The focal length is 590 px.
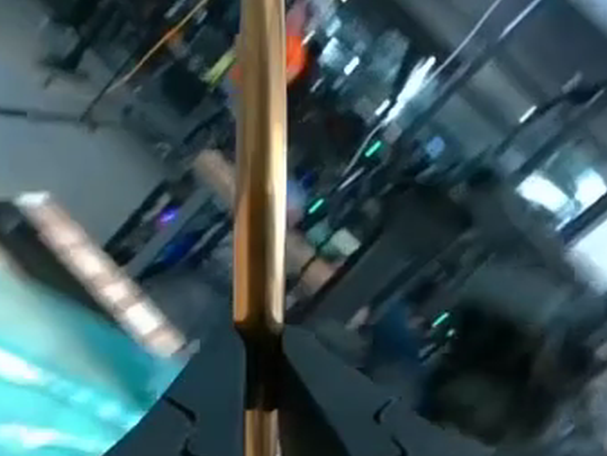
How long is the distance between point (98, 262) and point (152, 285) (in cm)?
169.6

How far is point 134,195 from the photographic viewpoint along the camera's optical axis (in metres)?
3.61

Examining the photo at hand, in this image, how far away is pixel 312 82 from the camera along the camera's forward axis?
469.4 cm

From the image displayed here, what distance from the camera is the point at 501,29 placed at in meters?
4.59

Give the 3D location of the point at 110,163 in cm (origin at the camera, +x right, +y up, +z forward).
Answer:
(-127.0, 43.0, 371.3)

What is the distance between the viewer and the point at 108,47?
4592mm

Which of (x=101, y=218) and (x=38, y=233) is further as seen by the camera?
(x=101, y=218)

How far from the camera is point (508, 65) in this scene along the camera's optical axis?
4.63m

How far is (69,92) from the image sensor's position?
411.6 centimetres

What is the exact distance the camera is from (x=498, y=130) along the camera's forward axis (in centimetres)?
467.9

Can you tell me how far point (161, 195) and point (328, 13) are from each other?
2.61 meters

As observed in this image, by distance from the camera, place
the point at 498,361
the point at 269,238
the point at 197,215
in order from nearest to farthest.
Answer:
the point at 269,238 → the point at 498,361 → the point at 197,215

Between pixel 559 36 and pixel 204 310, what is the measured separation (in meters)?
3.45

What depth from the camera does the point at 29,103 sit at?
3416 millimetres

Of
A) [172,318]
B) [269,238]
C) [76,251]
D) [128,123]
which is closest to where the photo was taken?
[269,238]

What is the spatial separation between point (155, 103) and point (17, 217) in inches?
157.97

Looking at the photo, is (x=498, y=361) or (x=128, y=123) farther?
(x=128, y=123)

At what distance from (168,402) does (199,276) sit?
289.9 cm

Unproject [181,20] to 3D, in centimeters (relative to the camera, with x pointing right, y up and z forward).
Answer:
(-89.9, 151.0, 421.2)

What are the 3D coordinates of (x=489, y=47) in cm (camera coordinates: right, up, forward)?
(133.3, 132.1, 461.4)

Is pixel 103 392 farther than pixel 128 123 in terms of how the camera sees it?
No

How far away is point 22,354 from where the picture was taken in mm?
542

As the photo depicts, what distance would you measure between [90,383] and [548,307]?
0.48m
